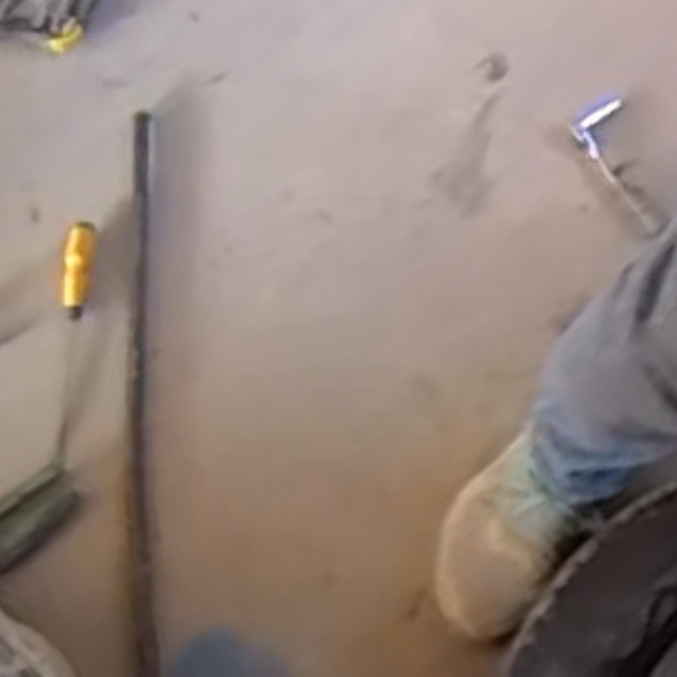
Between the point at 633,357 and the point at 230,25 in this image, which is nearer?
the point at 633,357

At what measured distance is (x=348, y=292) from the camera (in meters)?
1.453

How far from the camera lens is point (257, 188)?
148.1cm

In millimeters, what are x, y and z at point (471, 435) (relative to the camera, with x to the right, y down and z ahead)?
(130, 94, 1397)

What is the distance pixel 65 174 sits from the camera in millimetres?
1496

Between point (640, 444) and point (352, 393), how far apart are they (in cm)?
37.3

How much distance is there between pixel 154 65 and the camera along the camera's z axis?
1532mm

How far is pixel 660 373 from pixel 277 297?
61.3 centimetres

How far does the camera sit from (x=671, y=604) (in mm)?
1162

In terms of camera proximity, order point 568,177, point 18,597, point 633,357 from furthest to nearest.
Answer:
1. point 568,177
2. point 18,597
3. point 633,357

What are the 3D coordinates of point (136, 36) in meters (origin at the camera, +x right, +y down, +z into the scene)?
(-0.235, -0.353, 1.547)

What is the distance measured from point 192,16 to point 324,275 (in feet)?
1.166

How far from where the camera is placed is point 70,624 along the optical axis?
4.381ft

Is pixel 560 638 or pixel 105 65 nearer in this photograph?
pixel 560 638

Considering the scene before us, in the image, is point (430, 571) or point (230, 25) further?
point (230, 25)

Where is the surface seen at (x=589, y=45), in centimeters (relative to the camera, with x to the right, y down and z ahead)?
(28.0, -32.8, 152.1)

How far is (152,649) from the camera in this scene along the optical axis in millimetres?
1333

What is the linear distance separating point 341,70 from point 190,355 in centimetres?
37.6

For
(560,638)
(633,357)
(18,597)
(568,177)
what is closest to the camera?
(633,357)

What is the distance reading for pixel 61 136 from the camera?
151.6 centimetres

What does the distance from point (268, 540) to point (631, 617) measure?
1.222ft

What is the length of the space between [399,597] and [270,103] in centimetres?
55.7

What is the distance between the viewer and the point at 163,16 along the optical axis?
1.554 meters
